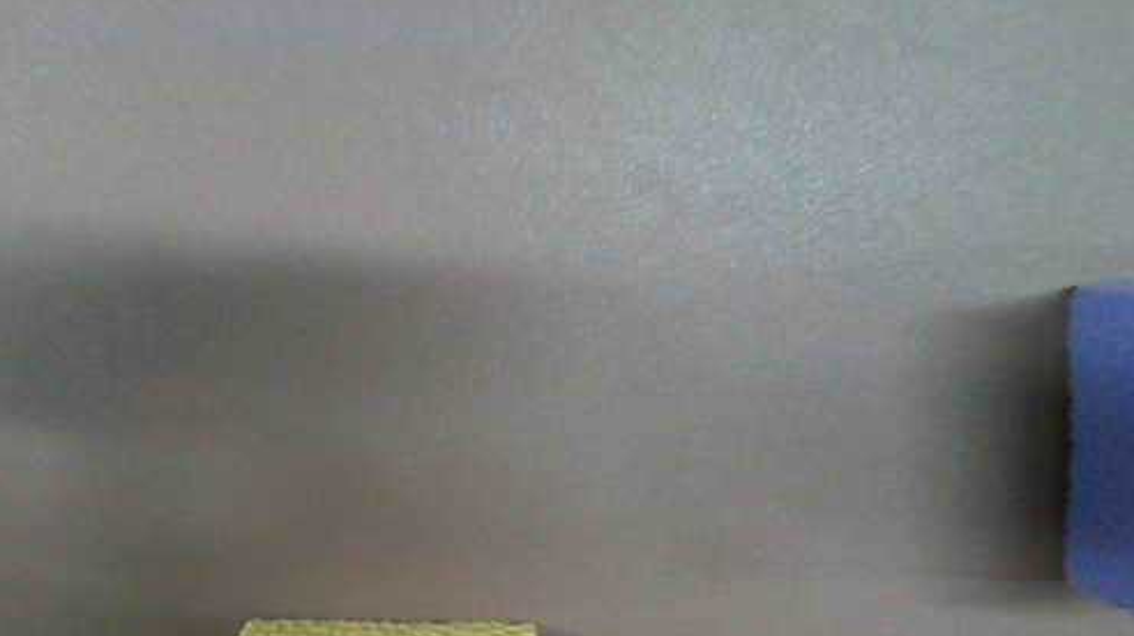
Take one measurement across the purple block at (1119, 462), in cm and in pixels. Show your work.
Actual size ≈ 5.7 cm
Opposite edges: (1119, 282), (1119, 604)
Size in the image = 604 − 282 = 322 px
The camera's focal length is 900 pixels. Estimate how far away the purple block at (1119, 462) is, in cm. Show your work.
Depth = focal length × actual size / size in the image = 900 × 5.7 / 322 = 15.9 cm
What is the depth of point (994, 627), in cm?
17.7
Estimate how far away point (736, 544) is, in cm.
17.5
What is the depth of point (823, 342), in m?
0.165
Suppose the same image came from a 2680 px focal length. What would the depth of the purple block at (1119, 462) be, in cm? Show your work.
Depth = focal length × actual size / size in the image = 2680 × 5.7 / 322 = 47.4 cm
